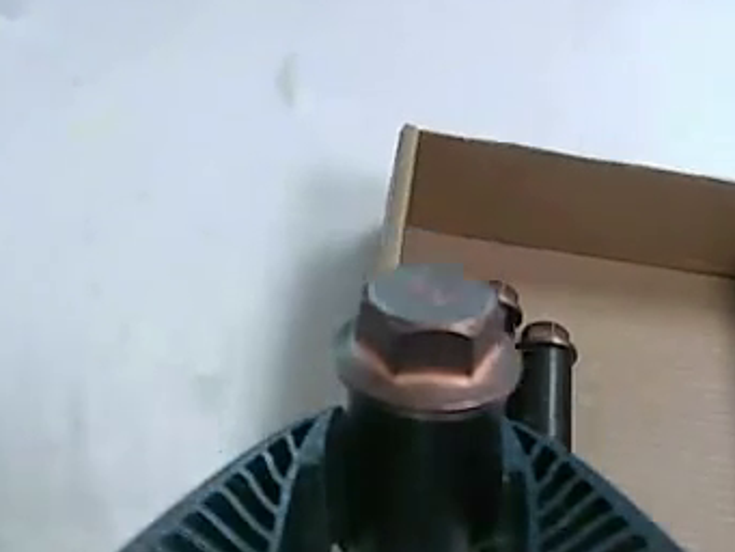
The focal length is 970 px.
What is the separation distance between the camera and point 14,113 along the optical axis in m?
0.348

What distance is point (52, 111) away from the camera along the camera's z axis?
350 mm

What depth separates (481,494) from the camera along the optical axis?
11.7 cm

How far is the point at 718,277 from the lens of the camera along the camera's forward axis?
327 mm

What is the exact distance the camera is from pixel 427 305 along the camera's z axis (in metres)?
0.109

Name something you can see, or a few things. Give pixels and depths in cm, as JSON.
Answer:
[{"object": "sleeved bolt", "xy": [423, 352], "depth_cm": 10.7}, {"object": "cardboard box", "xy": [623, 212], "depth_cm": 30.7}]

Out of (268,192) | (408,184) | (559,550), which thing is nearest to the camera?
(559,550)

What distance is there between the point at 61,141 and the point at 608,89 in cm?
20.5

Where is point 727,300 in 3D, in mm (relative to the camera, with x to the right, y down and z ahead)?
(122, 8, 322)

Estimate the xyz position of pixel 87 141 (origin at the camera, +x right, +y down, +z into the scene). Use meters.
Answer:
(-0.095, -0.046, 0.344)

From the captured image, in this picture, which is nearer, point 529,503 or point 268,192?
point 529,503

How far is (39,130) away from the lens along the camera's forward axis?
1.131ft

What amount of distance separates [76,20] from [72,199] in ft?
0.284

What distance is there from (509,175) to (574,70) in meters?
0.105

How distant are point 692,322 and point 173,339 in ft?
0.550

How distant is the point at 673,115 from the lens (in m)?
0.376

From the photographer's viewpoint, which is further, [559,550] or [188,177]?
[188,177]

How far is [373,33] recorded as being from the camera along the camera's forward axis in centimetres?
38.6
